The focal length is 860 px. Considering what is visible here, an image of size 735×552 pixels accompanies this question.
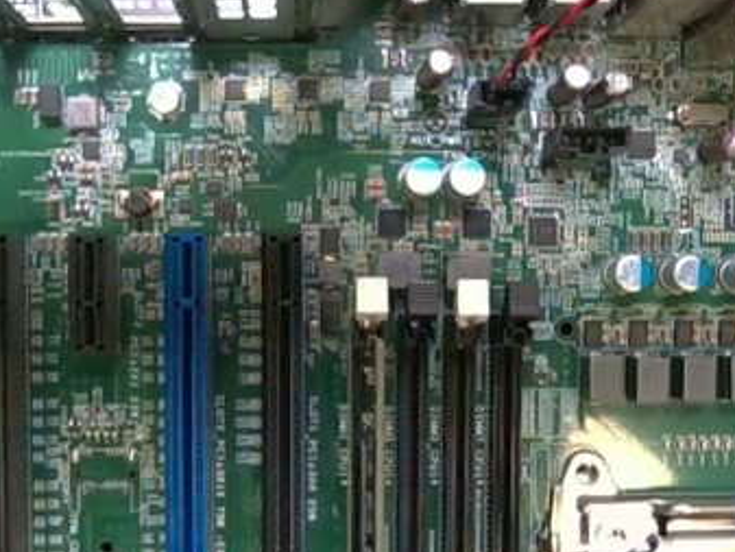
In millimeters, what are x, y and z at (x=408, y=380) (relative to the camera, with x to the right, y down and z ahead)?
(9, 23, 190)

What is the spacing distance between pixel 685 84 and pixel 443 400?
0.089 m

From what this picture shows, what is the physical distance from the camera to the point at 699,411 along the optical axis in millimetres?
197

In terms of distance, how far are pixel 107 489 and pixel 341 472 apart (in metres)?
0.052

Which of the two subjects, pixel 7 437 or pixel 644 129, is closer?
pixel 7 437

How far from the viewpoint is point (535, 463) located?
0.194 metres

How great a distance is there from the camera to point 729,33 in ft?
0.592

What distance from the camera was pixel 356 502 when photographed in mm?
190

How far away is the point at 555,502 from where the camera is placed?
0.193m

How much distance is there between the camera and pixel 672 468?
196mm

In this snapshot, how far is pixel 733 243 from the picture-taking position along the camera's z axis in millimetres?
199

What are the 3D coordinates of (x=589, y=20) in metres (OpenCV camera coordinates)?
(0.049, -0.056, 0.197)

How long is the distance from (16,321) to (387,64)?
0.326 ft

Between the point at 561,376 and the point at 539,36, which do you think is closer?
the point at 539,36

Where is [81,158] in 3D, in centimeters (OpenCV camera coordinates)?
(-6.3, -2.6, 18.8)

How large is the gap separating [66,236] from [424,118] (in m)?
0.083

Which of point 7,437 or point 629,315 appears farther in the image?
point 629,315

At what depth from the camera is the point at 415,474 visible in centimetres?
19.0

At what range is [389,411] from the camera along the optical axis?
190 mm

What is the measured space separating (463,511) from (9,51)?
0.469ft

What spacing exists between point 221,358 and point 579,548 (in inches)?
3.56
